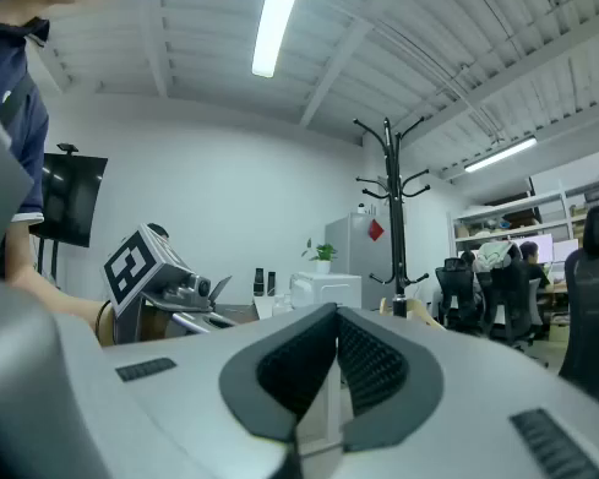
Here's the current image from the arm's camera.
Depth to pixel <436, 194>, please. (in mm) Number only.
2679

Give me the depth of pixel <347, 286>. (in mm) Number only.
968

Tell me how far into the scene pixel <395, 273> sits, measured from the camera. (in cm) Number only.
60.4

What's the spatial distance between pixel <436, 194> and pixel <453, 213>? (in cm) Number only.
58.2

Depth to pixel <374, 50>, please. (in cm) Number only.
105.4

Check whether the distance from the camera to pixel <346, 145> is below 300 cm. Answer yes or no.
Yes

